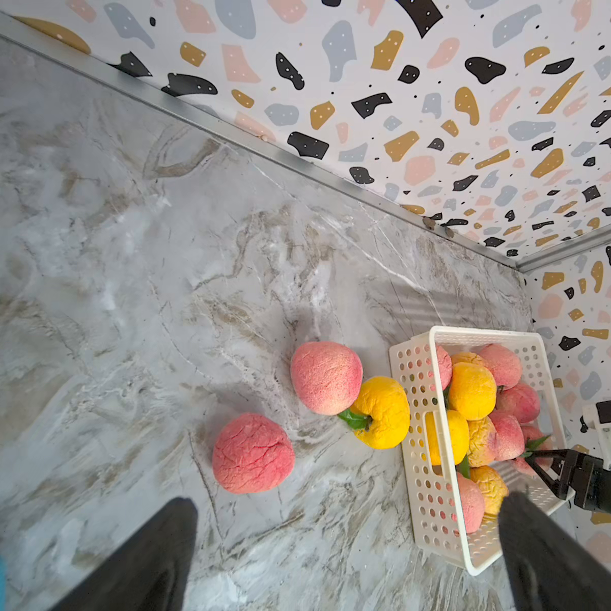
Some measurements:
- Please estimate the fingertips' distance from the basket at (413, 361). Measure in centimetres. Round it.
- around 34 centimetres
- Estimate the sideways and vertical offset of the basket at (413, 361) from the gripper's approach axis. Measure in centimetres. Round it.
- right by 8 centimetres, down by 15 centimetres
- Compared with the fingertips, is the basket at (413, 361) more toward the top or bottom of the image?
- top
